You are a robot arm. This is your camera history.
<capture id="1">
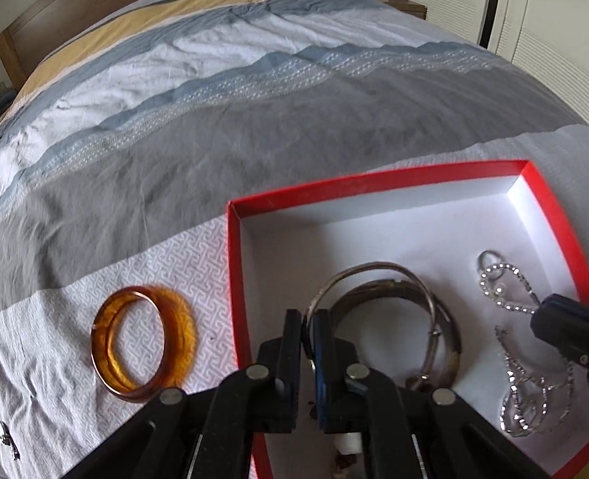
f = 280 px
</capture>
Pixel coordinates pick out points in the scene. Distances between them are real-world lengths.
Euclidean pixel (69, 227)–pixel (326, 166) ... 23.6 centimetres
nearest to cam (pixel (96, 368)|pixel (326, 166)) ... pixel (96, 368)
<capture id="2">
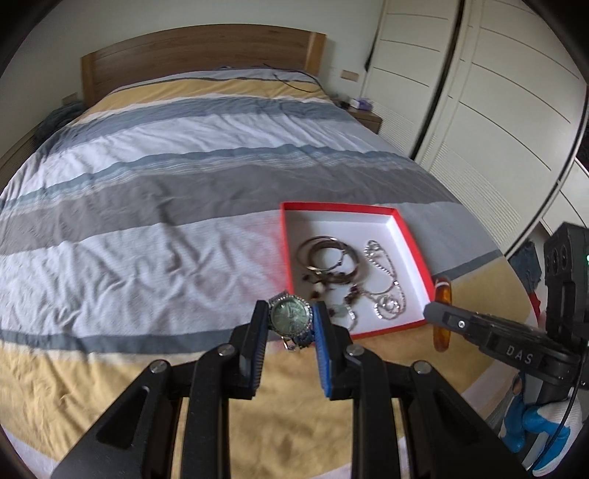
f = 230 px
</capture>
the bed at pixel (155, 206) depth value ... 33.4 centimetres
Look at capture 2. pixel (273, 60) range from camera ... 121.5 centimetres
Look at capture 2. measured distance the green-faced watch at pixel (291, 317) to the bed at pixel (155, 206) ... 33.9 centimetres
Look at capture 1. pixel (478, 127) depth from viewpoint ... 21.0 centimetres
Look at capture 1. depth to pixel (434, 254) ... 15.3 centimetres
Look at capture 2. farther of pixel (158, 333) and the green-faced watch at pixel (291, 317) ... pixel (158, 333)
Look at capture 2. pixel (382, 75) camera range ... 132.7 centimetres
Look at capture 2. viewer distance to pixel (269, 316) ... 11.1 centimetres
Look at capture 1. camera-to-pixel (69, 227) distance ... 19.8 centimetres
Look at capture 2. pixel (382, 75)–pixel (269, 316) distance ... 202.1 centimetres
